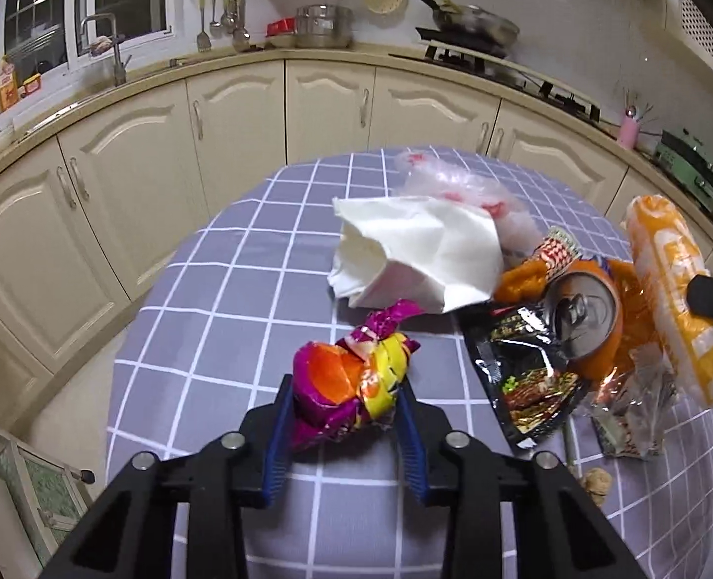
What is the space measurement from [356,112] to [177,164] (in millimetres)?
624

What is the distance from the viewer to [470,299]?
154 mm

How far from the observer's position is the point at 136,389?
0.385ft

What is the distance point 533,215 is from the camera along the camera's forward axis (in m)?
0.271

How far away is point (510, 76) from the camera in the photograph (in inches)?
26.55

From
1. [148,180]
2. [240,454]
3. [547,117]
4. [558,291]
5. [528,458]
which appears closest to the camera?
[240,454]

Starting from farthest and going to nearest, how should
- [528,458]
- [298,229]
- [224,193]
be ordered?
[224,193] > [298,229] > [528,458]

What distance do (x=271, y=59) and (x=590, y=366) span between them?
125.2 centimetres

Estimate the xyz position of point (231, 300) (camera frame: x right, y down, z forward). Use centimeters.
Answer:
(-7.0, 0.6, 16.3)

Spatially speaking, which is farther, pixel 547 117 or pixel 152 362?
pixel 547 117

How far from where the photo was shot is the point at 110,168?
1.990 ft

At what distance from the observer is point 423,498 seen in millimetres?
63

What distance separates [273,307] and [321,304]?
2.6 centimetres

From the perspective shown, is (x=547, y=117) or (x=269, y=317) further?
(x=547, y=117)

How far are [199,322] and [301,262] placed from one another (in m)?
0.072

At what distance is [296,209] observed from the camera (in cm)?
22.8

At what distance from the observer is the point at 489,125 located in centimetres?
72.5

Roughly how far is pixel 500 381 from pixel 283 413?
0.107 meters

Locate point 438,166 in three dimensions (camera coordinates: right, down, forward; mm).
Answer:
(53, -80, 182)

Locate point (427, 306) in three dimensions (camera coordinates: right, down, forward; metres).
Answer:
(0.035, 0.008, 0.150)

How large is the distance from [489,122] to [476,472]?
2.990 feet

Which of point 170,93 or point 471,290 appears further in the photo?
point 170,93

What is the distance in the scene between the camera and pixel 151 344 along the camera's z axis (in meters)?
0.136
